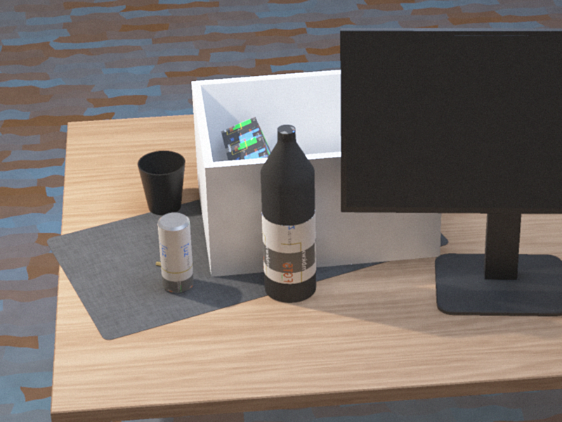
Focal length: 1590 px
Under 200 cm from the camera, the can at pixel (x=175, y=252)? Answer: No.
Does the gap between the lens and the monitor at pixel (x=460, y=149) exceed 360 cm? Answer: No.
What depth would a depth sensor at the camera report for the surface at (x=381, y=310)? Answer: The depth is 264 cm.
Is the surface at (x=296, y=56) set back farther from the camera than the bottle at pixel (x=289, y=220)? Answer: Yes.
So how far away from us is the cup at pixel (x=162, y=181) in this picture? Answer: The cup at pixel (x=162, y=181) sits about 284 cm away.
